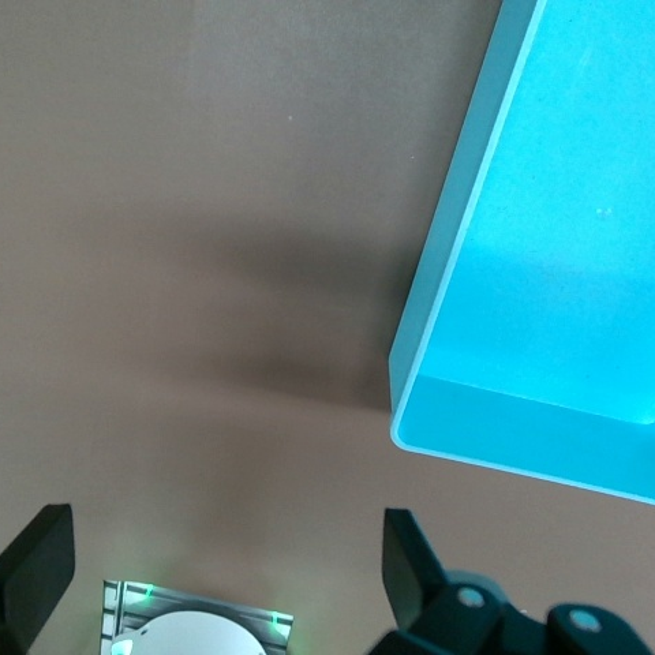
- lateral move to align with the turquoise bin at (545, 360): Right: 228 mm.
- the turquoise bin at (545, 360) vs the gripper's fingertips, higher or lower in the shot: Higher.
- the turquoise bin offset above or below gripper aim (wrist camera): Up: 7 mm.
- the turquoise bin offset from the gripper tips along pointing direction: 243 mm.
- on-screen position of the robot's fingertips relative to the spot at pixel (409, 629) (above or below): Above.
